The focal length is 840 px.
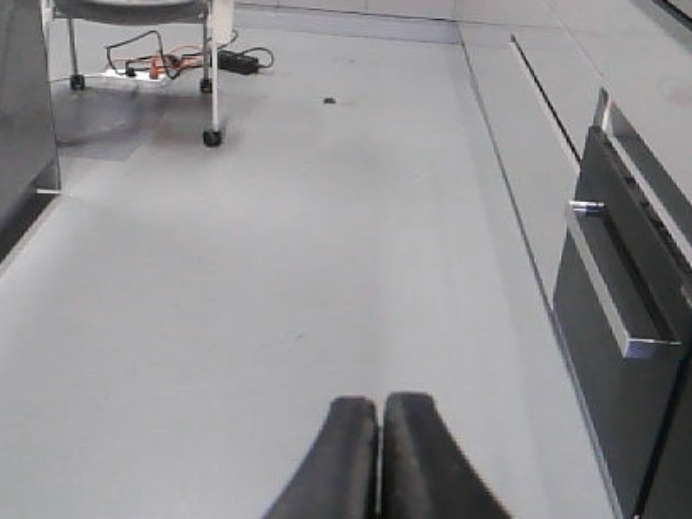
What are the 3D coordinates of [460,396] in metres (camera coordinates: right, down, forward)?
(0.218, 0.261, 1.592)

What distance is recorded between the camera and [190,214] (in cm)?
219.4

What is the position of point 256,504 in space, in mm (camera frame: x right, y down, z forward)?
(-139, 385, 1330)

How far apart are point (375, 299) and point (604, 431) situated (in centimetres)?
67.5

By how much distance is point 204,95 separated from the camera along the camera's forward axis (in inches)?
118.05

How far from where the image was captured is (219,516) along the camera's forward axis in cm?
130.8

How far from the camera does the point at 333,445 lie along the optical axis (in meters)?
0.101

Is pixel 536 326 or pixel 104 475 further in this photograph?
pixel 536 326

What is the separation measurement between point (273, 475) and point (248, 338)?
0.391 m

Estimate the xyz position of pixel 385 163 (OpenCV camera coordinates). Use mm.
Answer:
(122, -294, 2567)

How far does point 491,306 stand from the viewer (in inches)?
74.24

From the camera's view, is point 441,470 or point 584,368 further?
point 584,368

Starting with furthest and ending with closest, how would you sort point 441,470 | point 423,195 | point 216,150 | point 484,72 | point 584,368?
point 484,72
point 216,150
point 423,195
point 584,368
point 441,470

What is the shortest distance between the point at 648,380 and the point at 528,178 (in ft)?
3.372

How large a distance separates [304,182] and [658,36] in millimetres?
1380

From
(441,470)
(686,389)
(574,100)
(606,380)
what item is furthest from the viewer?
(574,100)

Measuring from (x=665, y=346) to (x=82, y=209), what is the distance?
1.571m

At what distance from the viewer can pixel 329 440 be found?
0.327 feet

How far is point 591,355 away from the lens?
1.424 meters

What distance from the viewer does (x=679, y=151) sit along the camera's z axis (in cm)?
105.9

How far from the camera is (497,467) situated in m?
1.431

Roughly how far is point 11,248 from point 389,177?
105.8 centimetres

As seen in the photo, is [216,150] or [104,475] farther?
[216,150]
